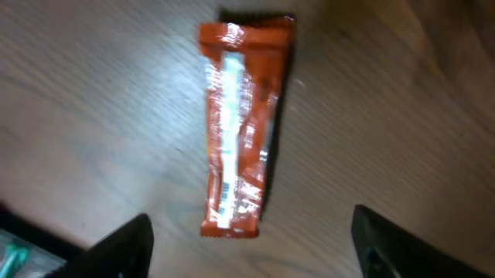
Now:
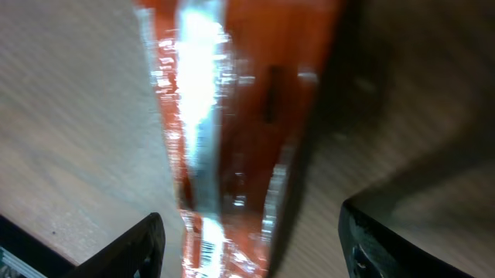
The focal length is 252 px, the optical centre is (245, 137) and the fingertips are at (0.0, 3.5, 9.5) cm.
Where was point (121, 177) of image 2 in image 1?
[157, 154]
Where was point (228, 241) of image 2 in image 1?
[239, 179]
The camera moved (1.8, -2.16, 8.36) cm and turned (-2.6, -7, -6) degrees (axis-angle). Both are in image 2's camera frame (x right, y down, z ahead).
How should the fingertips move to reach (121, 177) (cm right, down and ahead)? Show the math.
Same point in image 1: (157, 154)
Lens distortion: small
With the camera's turn undone = (157, 154) rotated by (2.6, 7, 6) degrees = (190, 135)
Disparity in x = 190 − 121 = 69 px
Pixels from centre = 190 − 245 = -55 px
Depth = (focal length × move right − pixels from centre × move ahead) ÷ disparity = (252 × 1.8 − (-55) × 8.36) ÷ 69 = (453.6 − (-459.8)) ÷ 69 = 913.4 ÷ 69 = 13.2 cm
Right of the camera = (x − centre x) × depth ÷ focal length = (121 − 245) × 13.2 ÷ 252 = -6.5 cm
Down from the camera = (y − centre y) × depth ÷ focal length = (177 − 137) × 13.2 ÷ 252 = 2.1 cm
From the fingertips = (right, down, depth) − fingertips = (-6.5, 2.1, 13.2) − (0.0, 3.5, 9.5) = (-6.5, -1.4, 3.7) cm
Between the fingers? no
